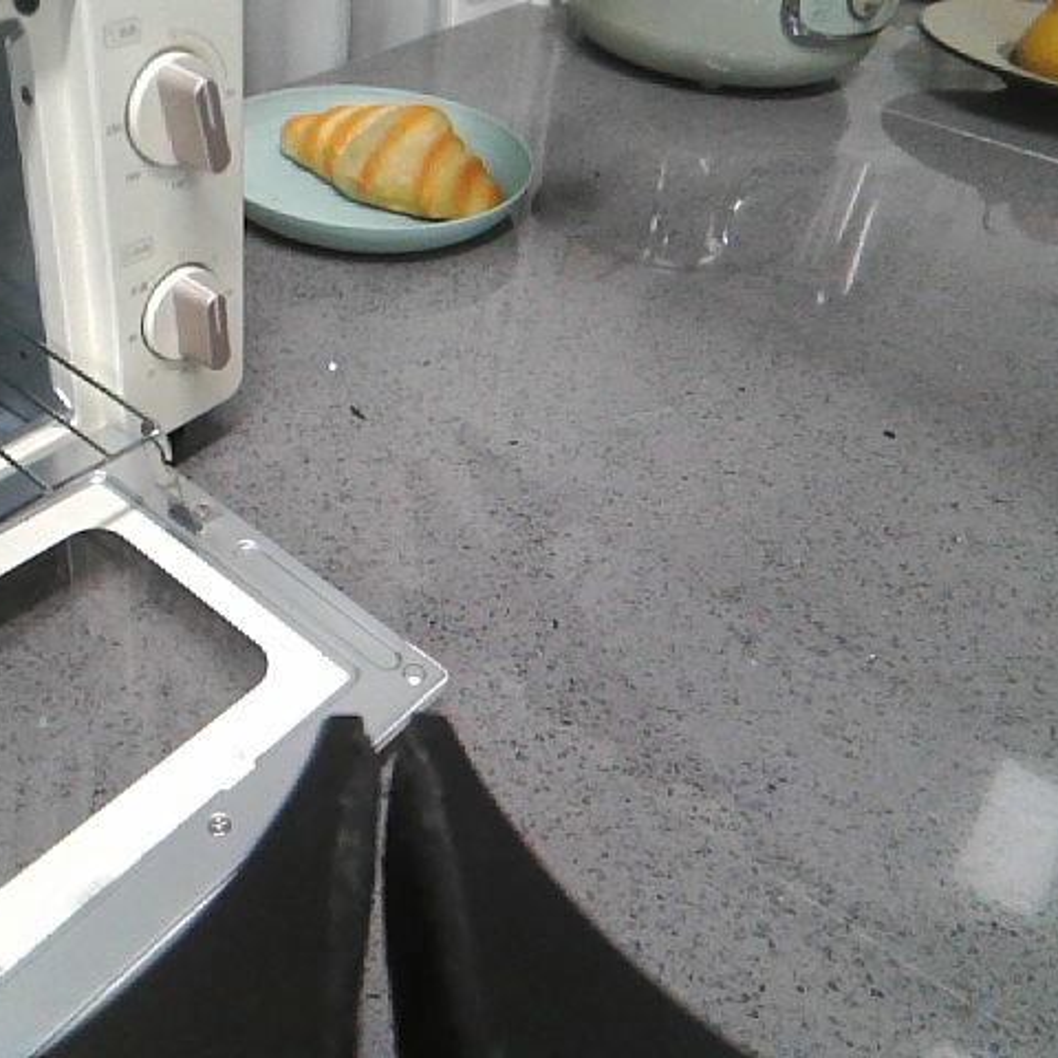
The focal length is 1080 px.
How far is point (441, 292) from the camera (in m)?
0.575
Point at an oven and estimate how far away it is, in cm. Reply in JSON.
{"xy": [7, 684], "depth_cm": 35.8}
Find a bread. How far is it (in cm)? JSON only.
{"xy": [395, 155], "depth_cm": 62.0}
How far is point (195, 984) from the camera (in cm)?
6.7
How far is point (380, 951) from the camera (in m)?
0.099
